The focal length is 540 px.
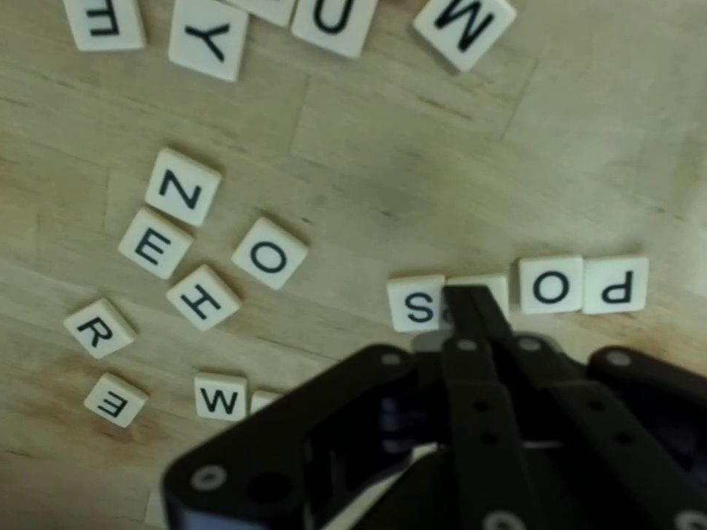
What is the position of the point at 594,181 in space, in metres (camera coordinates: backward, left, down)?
(-0.153, -0.069, -0.024)

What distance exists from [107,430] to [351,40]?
178mm

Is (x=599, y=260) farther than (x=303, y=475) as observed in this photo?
Yes

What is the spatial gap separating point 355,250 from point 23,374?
14.1 cm

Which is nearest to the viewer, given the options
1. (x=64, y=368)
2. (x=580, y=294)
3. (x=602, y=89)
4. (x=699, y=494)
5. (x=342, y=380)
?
(x=699, y=494)

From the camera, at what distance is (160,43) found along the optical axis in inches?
5.84

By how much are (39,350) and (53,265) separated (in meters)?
0.04

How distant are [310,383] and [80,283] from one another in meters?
0.12

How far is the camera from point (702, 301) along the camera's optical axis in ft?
0.55

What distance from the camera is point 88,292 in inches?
7.45

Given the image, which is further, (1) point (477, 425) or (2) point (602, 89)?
(2) point (602, 89)

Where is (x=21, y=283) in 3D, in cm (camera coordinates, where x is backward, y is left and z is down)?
(-19.1, 11.5, 0.6)

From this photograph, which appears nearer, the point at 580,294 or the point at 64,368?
the point at 580,294

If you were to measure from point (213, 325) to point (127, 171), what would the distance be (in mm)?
57

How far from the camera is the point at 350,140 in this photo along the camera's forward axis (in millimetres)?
155

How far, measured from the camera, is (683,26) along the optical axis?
0.13 metres

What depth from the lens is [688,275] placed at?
163 mm

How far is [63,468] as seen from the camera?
23.3 centimetres

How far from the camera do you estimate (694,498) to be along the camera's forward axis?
72 millimetres

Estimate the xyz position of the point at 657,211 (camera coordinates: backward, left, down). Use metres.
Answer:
(-0.155, -0.088, -0.016)

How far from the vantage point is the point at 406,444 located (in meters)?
0.12

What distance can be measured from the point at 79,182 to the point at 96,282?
3.6 centimetres

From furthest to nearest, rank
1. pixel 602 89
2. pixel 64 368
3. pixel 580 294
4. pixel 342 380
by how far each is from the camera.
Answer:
pixel 64 368
pixel 580 294
pixel 602 89
pixel 342 380
